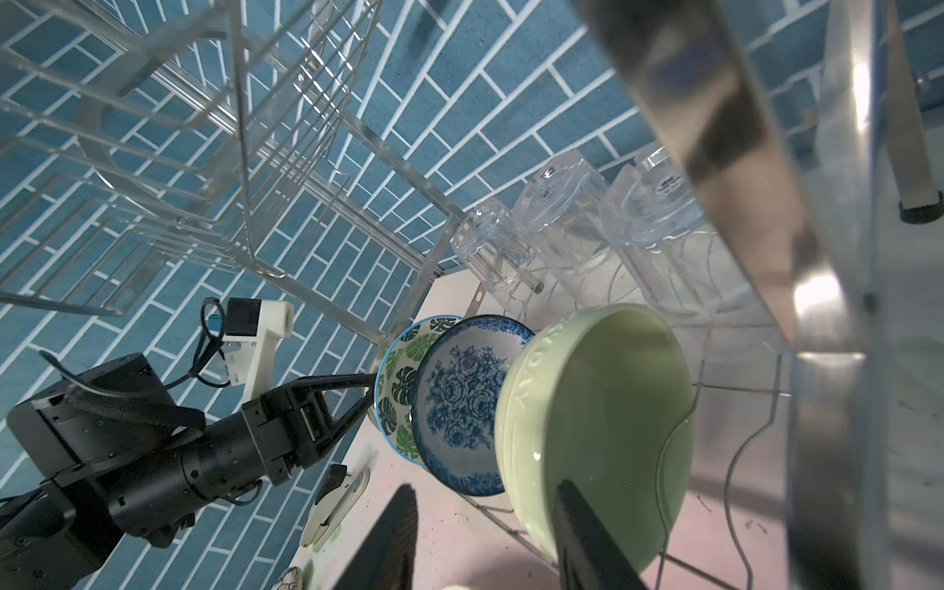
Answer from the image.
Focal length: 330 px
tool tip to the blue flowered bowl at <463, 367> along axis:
166 millimetres.
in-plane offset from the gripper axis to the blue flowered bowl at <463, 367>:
11 millimetres to the left; 79 millimetres down.
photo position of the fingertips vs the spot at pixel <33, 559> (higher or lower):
Higher.
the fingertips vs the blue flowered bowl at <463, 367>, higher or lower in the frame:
Lower.
